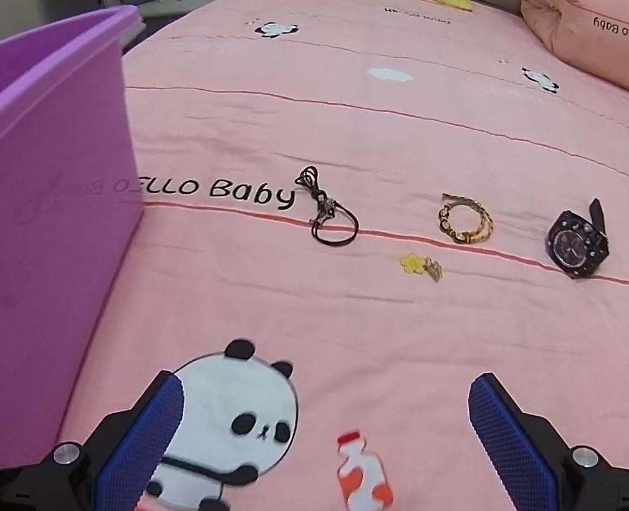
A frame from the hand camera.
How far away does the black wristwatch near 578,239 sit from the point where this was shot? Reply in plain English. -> The black wristwatch near 578,239 has a depth from the camera of 30.1 cm.
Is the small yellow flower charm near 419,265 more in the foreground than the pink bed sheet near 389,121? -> Yes.
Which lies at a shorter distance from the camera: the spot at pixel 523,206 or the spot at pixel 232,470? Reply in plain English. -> Depth-wise, of the spot at pixel 523,206 and the spot at pixel 232,470, the nearer is the spot at pixel 232,470.
